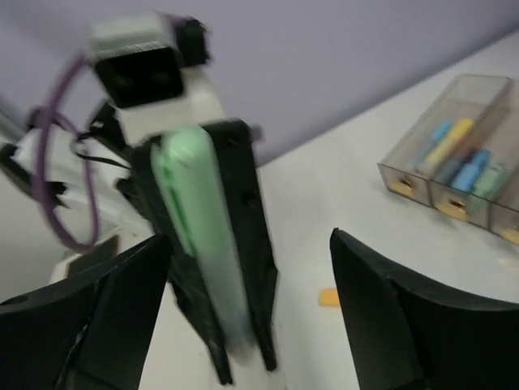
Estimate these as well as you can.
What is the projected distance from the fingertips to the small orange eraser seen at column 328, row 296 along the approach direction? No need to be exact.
roughly 10 cm

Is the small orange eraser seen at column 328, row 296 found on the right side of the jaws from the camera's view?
yes

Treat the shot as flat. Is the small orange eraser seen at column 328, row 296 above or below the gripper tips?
below

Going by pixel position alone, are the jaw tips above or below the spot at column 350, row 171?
below

